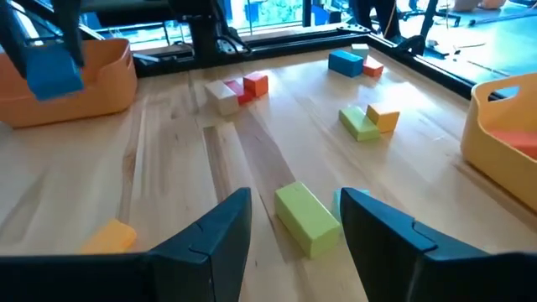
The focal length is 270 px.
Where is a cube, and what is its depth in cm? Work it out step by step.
Position in the image: (383, 112)
Endpoints: (368, 117), (398, 117)
Size in the image = 398 − 368 = 30 px
Actual size ≈ 3.7 cm
Distance = focal length × actual size ÷ size in the image = 270 × 3.7 ÷ 30 = 33.3 cm
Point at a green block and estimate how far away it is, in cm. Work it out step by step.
Position in the image: (312, 225)
Endpoints: (284, 187), (330, 248)
Size in the image = √((330 − 284)² + (248 − 187)²) = 76 px
Actual size ≈ 6.5 cm
Distance = focal length × actual size ÷ size in the image = 270 × 6.5 ÷ 76 = 23.1 cm
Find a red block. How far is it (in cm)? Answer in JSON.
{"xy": [245, 96], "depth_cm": 43.6}
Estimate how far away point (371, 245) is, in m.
0.080
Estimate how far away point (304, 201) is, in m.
0.237
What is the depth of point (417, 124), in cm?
37.8
